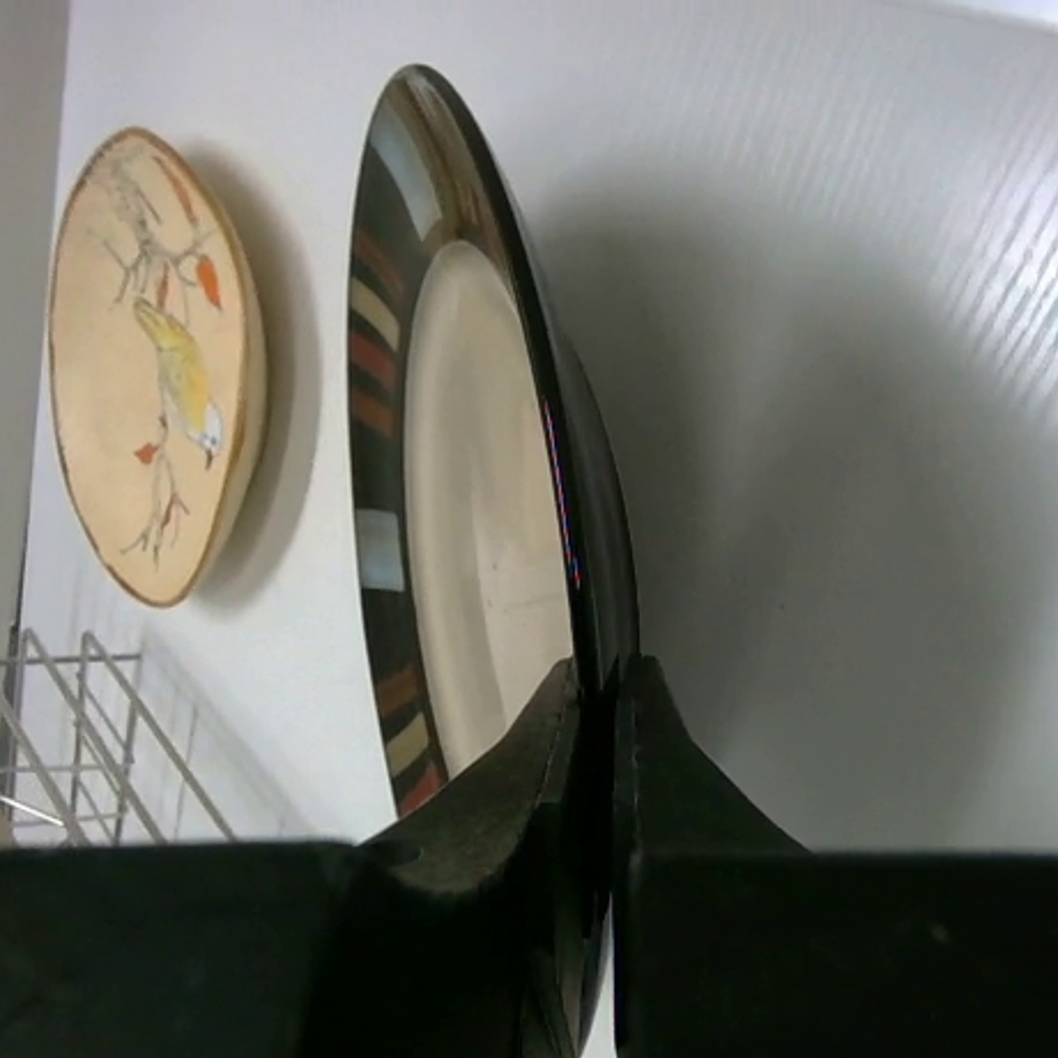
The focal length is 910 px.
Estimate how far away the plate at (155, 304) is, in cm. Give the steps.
True size ≈ 20.0 cm
Edges: (146, 128), (169, 604)
Apparent size = √((169 - 146)² + (604 - 128)²) = 477 px
Distance = focal length · true size / apparent size = 910 · 20.0 / 477 = 38.2 cm
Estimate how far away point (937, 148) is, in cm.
18.8
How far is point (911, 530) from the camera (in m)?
0.199
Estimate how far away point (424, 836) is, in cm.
7.6
